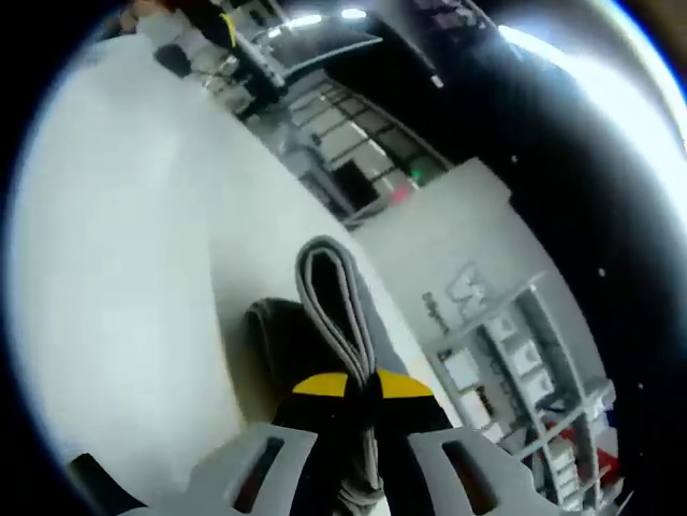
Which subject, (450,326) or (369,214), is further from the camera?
(369,214)

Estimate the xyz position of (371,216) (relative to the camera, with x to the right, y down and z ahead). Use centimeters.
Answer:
(16.8, -67.5, 292.1)

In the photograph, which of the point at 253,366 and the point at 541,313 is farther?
the point at 541,313

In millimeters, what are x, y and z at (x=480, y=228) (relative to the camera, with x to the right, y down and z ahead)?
(1523, -501, 2542)

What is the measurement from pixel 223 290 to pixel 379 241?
9.269 ft

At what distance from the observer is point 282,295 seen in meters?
0.220

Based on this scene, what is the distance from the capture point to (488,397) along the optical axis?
2.032 metres

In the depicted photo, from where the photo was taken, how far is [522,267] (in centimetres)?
226.8

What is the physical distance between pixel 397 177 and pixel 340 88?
10.080 ft

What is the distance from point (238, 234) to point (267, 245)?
4.9 centimetres

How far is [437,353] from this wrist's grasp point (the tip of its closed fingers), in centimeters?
205.4

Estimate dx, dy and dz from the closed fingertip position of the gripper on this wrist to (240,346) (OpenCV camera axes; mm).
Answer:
(-90, -3, 3)

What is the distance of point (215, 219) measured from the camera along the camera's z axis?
0.575 ft

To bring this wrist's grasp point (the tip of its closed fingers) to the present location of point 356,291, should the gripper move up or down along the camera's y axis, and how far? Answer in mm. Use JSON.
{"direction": "up", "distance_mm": 42}

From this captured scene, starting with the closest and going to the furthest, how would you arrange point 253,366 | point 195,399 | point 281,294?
1. point 195,399
2. point 253,366
3. point 281,294

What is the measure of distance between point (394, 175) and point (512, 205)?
198.3 cm

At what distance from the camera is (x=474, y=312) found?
7.804ft

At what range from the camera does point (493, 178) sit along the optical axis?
8.334 feet

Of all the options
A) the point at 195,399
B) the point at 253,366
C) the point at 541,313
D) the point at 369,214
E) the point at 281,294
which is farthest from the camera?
the point at 369,214

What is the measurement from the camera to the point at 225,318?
0.434 ft

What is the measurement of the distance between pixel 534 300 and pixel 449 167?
2.434 m

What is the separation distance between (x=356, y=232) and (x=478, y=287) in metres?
1.711

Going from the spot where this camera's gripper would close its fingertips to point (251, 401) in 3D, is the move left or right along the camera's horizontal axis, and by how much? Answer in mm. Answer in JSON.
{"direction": "left", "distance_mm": 76}

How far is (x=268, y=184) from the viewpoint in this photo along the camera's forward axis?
0.373 meters

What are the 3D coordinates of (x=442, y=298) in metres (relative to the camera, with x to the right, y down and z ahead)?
(0.991, 0.355, 2.554)

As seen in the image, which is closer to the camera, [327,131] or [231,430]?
[231,430]

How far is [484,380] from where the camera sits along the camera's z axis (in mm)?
2117
